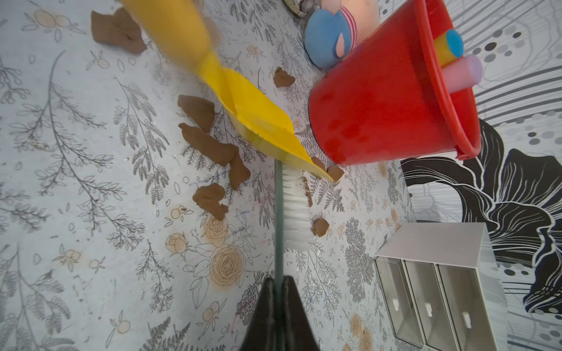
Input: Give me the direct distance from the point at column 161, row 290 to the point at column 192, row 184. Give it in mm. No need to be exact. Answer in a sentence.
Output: A straight line from the point at column 161, row 290 to the point at column 192, row 184 would be 93 millimeters long.
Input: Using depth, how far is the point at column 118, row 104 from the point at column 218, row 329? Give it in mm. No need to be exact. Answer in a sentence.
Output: The distance of the point at column 118, row 104 from the point at column 218, row 329 is about 221 millimeters.
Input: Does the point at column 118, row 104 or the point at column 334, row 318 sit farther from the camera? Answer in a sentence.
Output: Between the point at column 118, row 104 and the point at column 334, row 318, the greater distance from the camera belongs to the point at column 334, row 318.
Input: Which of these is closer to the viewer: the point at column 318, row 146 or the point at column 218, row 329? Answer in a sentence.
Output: Comparing the point at column 318, row 146 and the point at column 218, row 329, the smaller distance from the camera belongs to the point at column 218, row 329.
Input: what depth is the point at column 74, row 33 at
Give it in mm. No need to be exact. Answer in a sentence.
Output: The point at column 74, row 33 lies at roughly 167 millimeters from the camera.
